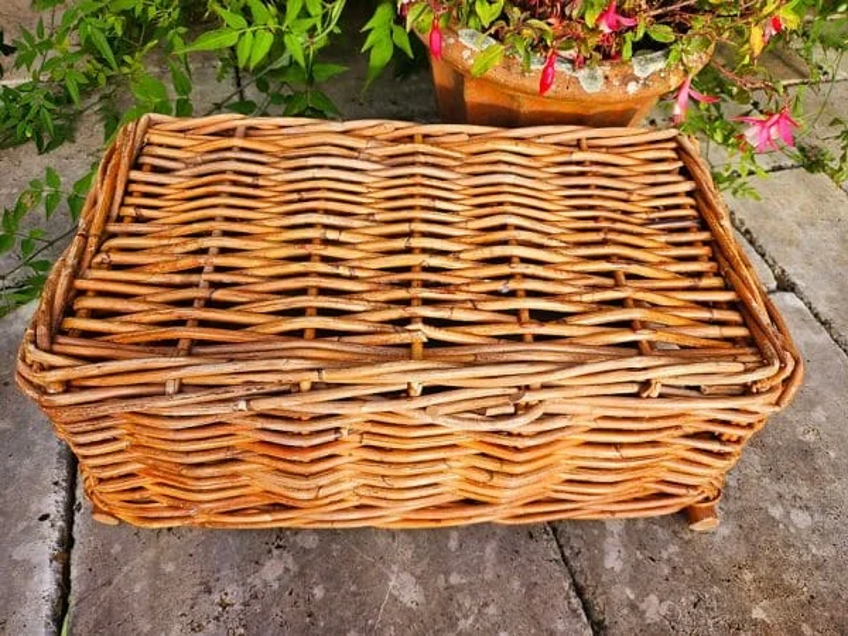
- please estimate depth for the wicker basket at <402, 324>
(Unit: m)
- 0.841 meters.
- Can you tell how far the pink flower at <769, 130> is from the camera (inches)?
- 38.7 inches.
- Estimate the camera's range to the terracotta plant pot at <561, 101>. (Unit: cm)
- 99.1 centimeters.
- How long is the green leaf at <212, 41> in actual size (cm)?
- 5.2 centimeters.
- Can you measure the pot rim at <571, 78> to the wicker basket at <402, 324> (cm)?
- 28.0 centimeters.
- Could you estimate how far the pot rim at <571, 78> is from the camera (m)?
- 0.973 meters.
